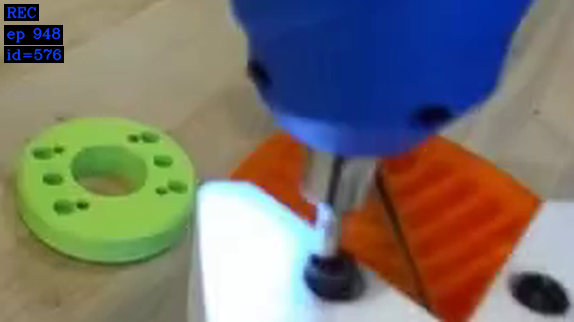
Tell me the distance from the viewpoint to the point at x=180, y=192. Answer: 14.5 in
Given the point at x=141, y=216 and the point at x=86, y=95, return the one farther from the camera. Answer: the point at x=86, y=95
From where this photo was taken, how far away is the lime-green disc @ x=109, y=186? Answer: 14.7 in
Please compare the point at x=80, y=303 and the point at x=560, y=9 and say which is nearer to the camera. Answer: the point at x=80, y=303
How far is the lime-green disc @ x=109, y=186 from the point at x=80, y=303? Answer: 2.6 in
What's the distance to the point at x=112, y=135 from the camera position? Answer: 14.9 in
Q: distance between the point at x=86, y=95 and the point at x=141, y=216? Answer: 4.4 in
